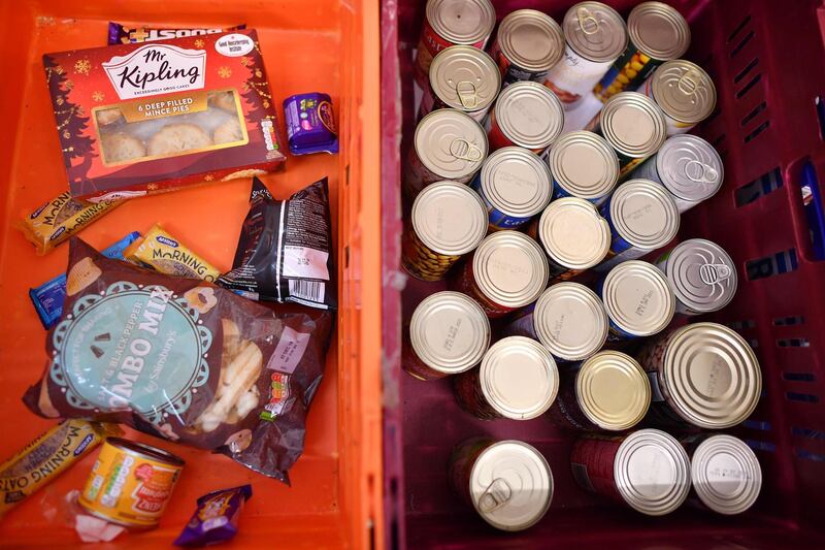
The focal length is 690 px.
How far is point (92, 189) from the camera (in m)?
0.689
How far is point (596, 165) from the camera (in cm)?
70.1
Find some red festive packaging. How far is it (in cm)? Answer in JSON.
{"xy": [163, 115], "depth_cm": 71.1}
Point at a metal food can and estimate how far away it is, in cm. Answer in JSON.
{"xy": [634, 470], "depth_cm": 64.1}
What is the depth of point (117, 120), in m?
0.702
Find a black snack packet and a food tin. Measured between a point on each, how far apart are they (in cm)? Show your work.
Black snack packet: at (286, 249), depth ≈ 67.8 cm
Food tin: at (701, 377), depth ≈ 65.5 cm
Gap across the image ≈ 41.4 cm
Depth gap = 67.8 - 65.5 = 2.3 cm
Distance = √(gap across the image² + depth gap²) = √(41.4² + 2.3²) = 41.5 cm
